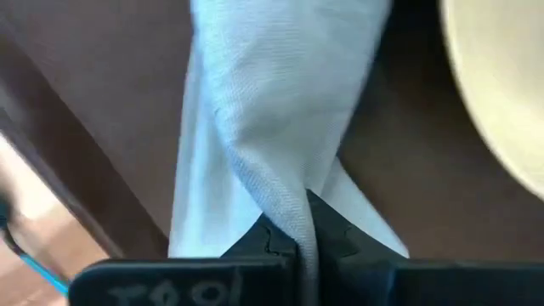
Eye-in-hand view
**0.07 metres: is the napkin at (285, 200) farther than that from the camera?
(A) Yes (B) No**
(A) Yes

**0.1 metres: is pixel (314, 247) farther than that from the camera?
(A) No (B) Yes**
(A) No

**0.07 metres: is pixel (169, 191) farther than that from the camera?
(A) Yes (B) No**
(A) Yes

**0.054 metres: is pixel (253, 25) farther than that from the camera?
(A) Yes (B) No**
(A) Yes

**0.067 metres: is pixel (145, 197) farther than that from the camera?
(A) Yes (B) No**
(A) Yes

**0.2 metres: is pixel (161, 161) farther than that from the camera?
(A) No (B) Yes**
(A) No

